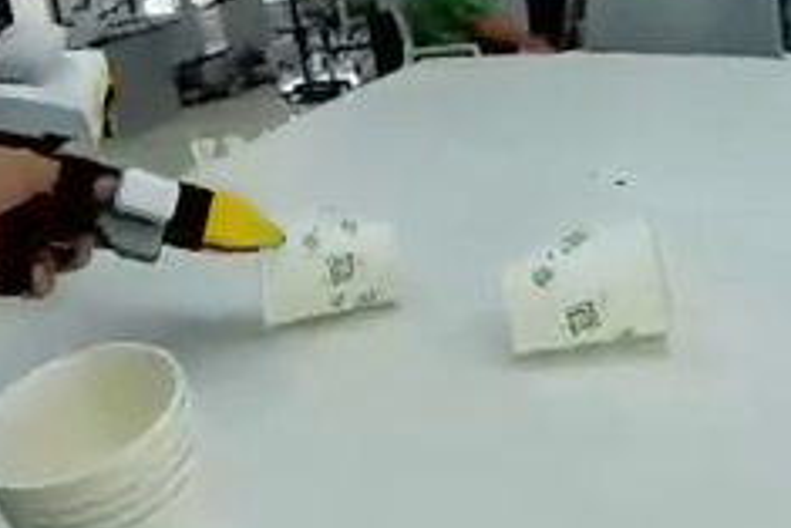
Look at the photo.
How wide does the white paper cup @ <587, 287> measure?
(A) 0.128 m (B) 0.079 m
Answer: (B) 0.079 m
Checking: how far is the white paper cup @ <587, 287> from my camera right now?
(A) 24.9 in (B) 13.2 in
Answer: (B) 13.2 in
